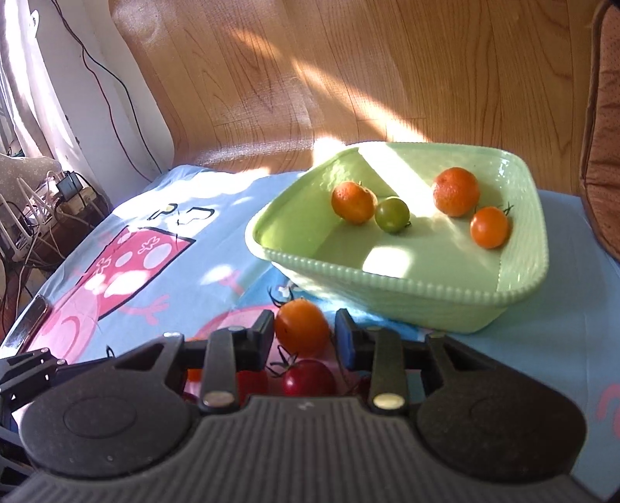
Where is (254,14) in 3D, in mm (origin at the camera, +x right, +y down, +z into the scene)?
(-61, -278, 249)

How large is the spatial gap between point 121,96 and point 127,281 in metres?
0.481

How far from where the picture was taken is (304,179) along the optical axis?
0.686 ft

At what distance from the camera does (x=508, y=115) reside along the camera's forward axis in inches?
8.11

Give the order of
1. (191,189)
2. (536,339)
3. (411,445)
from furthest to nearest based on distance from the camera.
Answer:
(191,189)
(536,339)
(411,445)

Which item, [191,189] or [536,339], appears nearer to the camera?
[536,339]

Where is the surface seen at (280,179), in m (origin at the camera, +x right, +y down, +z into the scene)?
(-0.030, -0.085, 0.333)

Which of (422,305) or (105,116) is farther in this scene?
(105,116)

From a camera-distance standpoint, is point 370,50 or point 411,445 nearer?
point 411,445

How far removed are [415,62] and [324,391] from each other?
0.283 m

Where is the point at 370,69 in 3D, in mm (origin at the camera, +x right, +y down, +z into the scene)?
(66, -187, 248)

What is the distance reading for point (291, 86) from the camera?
30.8cm

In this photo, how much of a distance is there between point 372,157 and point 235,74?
0.241 meters

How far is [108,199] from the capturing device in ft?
1.715

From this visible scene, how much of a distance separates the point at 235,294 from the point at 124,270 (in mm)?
169

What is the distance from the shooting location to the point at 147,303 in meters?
0.219

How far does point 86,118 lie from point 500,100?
708 millimetres

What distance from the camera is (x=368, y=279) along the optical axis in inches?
4.42

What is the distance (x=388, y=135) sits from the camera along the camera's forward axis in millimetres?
298

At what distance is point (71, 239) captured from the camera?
47.3 cm

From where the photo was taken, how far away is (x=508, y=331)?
12.0 centimetres

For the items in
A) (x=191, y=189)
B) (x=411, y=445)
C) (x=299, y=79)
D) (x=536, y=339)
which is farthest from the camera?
(x=191, y=189)

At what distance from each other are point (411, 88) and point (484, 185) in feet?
0.431
